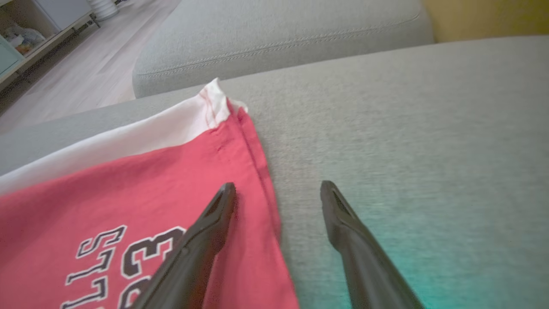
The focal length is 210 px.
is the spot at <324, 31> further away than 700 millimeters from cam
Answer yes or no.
No
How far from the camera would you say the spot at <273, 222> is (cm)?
The spot at <273, 222> sits about 10.2 centimeters away.
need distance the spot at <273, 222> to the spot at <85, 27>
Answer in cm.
Around 350.0 centimeters.
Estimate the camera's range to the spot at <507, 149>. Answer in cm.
Close to 10.9 centimeters.
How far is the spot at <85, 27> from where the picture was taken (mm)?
I'd say 2291 millimeters.
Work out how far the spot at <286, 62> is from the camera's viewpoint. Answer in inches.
About 13.4 inches from the camera.
